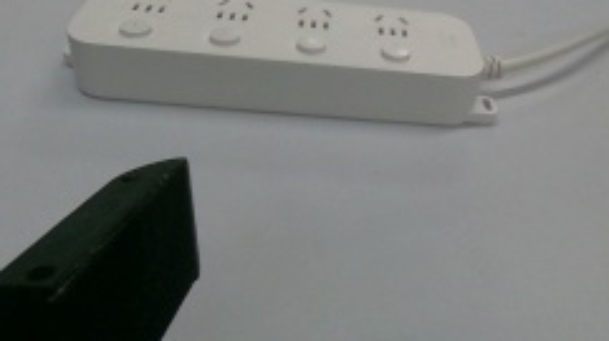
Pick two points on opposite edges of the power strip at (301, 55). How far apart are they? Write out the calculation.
Actual size: about 19.4 cm
Opposite edges: (68, 35), (481, 71)
Size in pixels = sqrt((481 - 68)^2 + (71 - 35)^2) = 415 px
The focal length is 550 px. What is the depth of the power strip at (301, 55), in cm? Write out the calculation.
Distance from the camera = focal length * actual size / size in pixels = 550 * 19.4 / 415 = 25.7 cm
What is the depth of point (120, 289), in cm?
7.4
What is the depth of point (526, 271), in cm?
22.1
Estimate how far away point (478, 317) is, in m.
0.201
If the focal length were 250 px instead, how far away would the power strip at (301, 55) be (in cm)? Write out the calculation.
Distance from the camera = focal length * actual size / size in pixels = 250 * 19.4 / 415 = 11.7 cm
